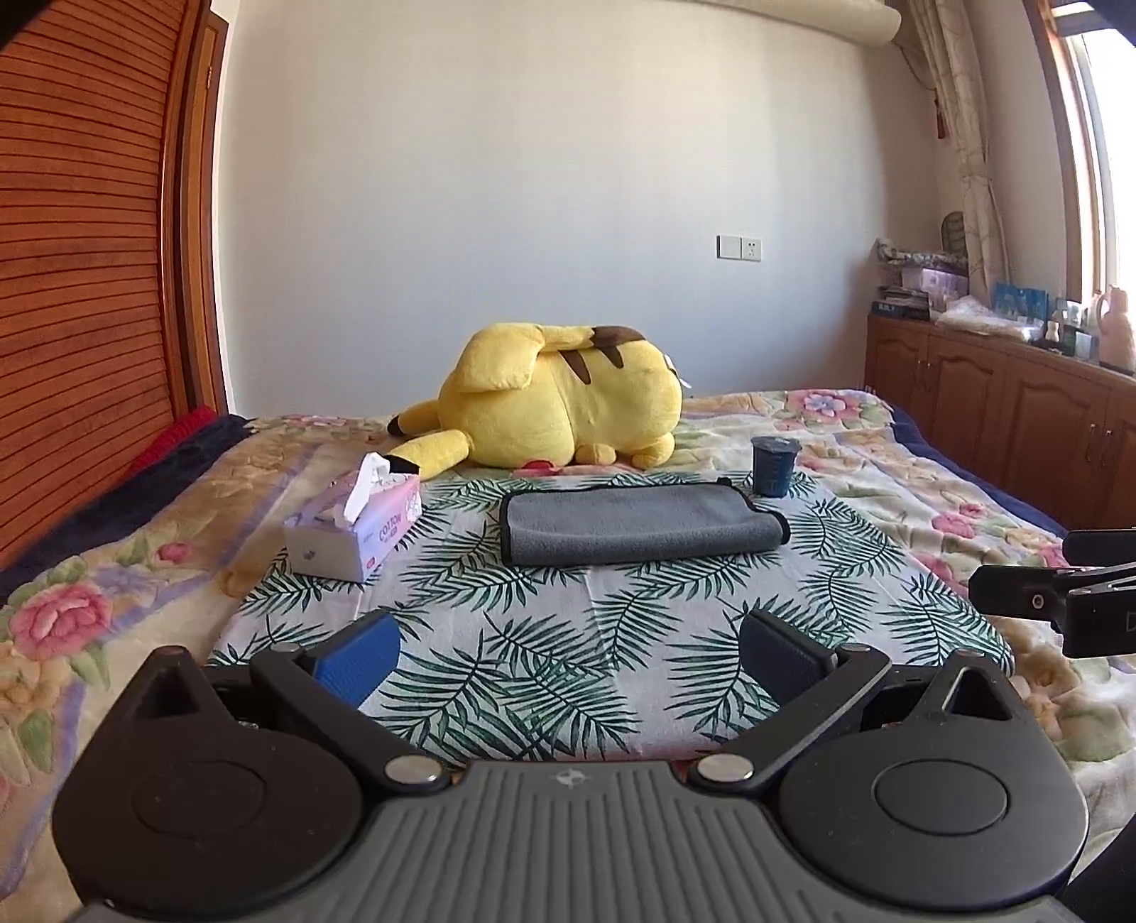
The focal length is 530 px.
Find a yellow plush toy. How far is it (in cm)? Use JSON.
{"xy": [530, 392], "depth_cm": 76.1}
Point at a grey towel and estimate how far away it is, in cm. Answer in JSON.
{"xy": [668, 520], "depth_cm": 55.8}
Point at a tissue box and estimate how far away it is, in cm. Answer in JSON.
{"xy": [325, 546], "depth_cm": 44.4}
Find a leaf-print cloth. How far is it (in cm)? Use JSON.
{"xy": [518, 662], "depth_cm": 36.2}
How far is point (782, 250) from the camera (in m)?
1.663
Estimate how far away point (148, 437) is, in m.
0.675
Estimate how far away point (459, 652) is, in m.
0.370
